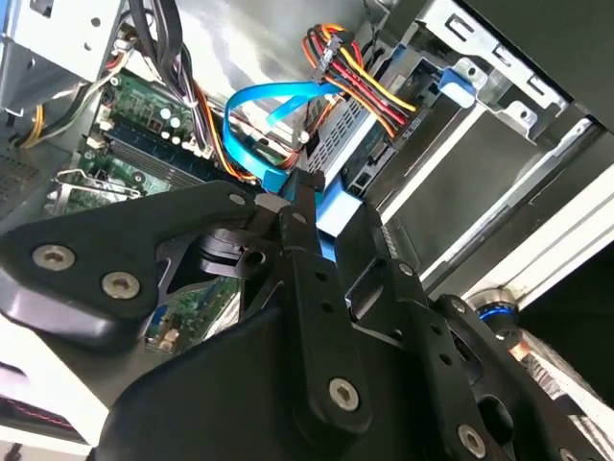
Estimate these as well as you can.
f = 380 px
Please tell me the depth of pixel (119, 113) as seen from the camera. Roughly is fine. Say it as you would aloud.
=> thirty-one centimetres
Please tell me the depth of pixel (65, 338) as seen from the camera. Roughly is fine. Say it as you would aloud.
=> six centimetres
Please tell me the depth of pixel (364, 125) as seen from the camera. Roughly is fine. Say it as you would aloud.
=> nineteen centimetres
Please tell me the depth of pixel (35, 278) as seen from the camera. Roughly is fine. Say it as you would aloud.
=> six centimetres
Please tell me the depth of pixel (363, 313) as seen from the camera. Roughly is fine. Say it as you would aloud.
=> eleven centimetres
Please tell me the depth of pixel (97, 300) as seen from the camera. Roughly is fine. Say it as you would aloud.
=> six centimetres
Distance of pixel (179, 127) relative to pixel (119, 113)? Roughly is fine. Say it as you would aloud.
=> five centimetres
